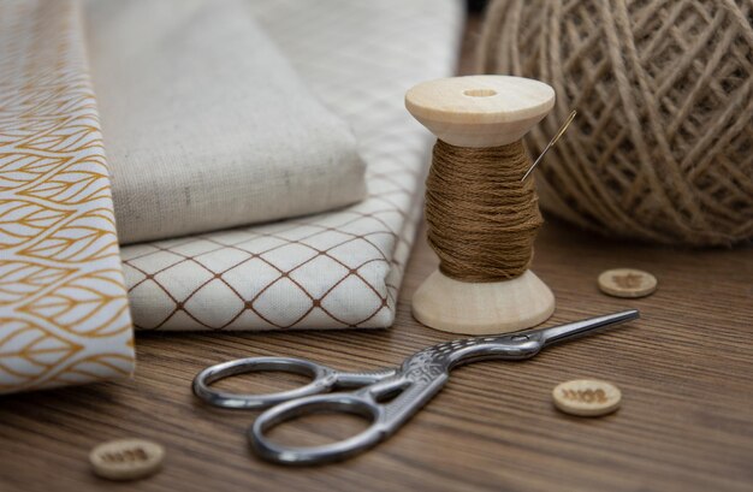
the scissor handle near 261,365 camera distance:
14.5 in
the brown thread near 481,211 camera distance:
15.1 in
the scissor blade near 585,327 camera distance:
15.1 in
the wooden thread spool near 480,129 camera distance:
14.5 in
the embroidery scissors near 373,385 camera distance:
13.8 in
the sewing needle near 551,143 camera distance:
15.7 in
